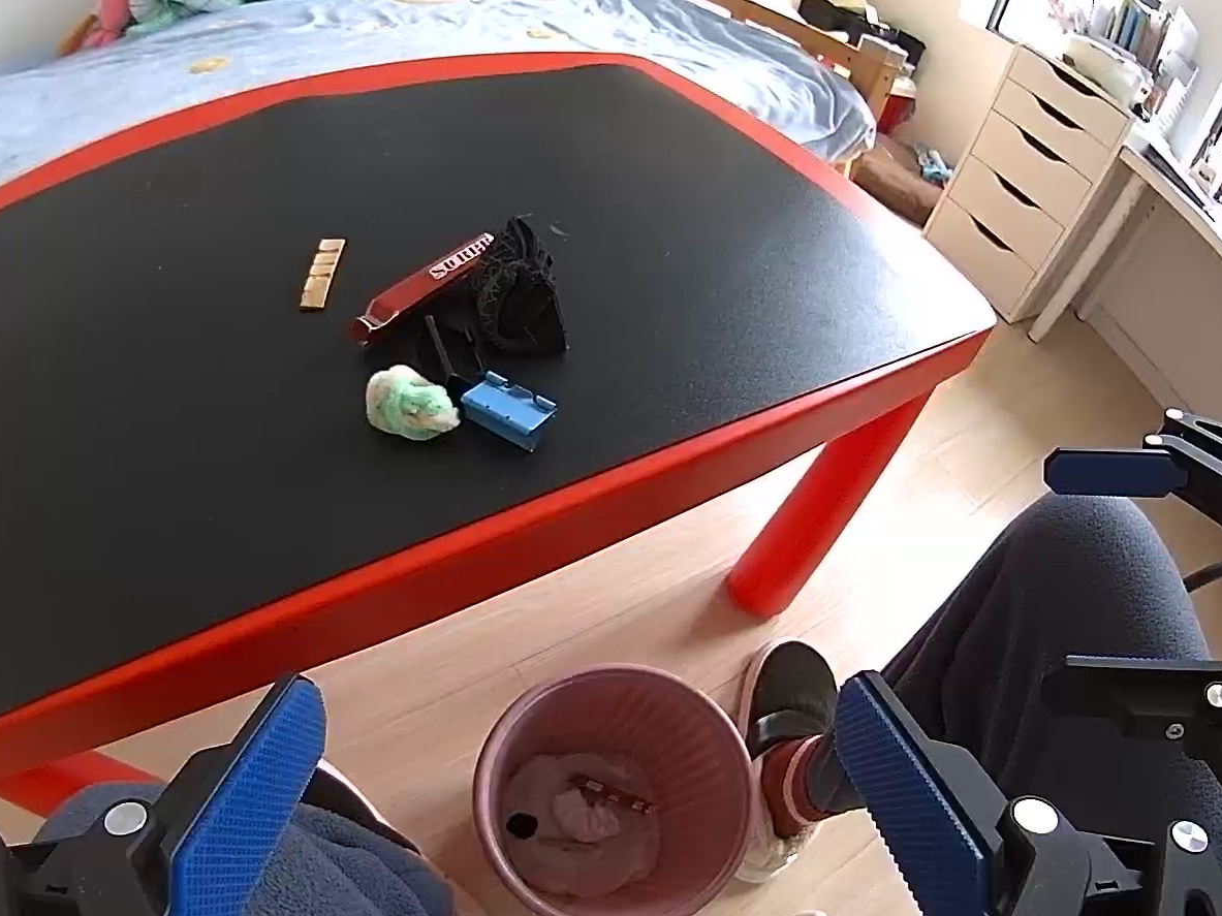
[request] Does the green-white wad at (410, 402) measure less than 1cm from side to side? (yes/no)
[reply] no
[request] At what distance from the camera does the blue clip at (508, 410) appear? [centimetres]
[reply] Looks like 23.6cm.
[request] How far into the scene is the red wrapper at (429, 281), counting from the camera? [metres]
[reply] 0.274m from the camera.
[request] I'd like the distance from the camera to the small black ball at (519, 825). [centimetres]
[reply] Approximately 56.2cm.
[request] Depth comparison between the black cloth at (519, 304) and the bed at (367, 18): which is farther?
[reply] The bed is more distant.
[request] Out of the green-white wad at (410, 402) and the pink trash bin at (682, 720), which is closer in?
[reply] The closer one is the green-white wad.
